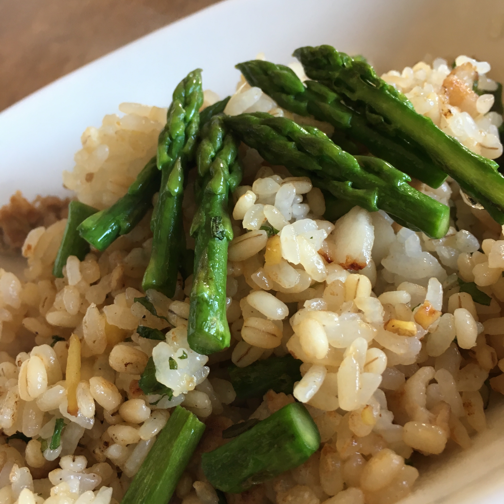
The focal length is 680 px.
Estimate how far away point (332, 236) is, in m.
0.15
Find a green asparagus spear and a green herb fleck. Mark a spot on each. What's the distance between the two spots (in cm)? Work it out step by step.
Green asparagus spear: at (211, 238), depth ~ 14.0 cm
Green herb fleck: at (152, 382), depth ~ 14.1 cm
Difference across the image ~ 3.2 cm
Depth difference = 14.1 - 14.0 = 0.1 cm
Straight-line distance = sqrt(difference across the image**2 + depth difference**2) = sqrt(3.2**2 + 0.1**2) = 3.2 cm
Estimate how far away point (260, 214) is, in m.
0.15
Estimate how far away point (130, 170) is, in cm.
17.7
